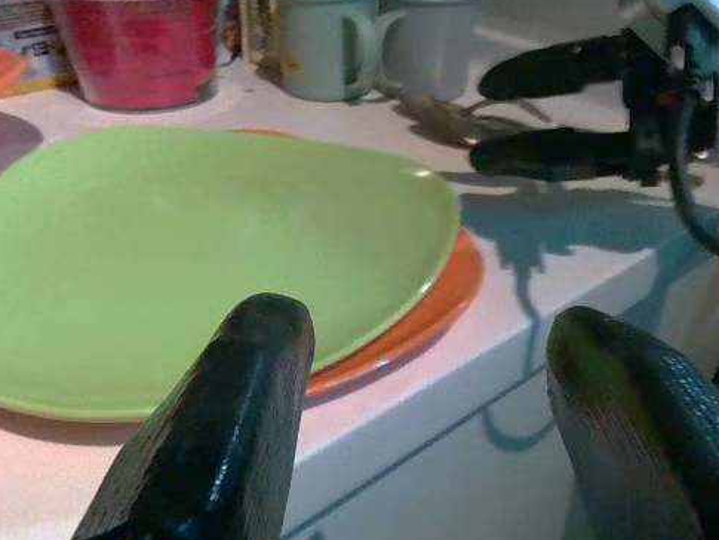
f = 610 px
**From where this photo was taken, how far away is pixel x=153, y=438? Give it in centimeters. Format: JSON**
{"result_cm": 6.8}

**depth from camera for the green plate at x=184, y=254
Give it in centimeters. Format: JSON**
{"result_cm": 28.8}

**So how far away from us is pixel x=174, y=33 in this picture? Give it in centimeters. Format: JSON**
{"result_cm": 44.4}

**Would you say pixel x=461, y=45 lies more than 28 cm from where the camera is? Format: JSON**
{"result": true}

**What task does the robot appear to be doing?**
It seems to be getting ready to pick up or move a plate on the counter.

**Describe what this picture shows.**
A gripper's dark fingers are open in front of a green plate resting on an orange one on a white counter, with mugs, a red container, metal utensils and a second gripper behind.

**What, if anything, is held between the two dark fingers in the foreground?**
Nothing is held between them; the fingers are open.

